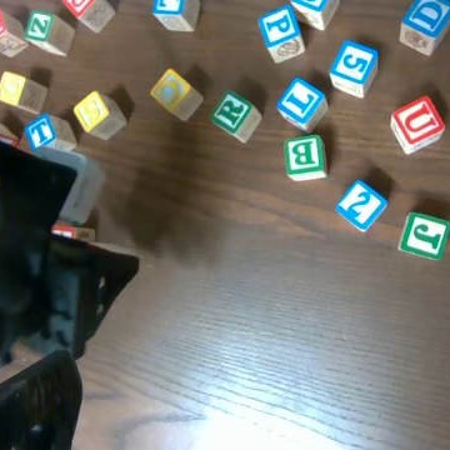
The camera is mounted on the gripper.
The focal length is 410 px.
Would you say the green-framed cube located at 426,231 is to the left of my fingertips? No
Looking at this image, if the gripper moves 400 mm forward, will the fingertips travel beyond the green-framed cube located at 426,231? Yes
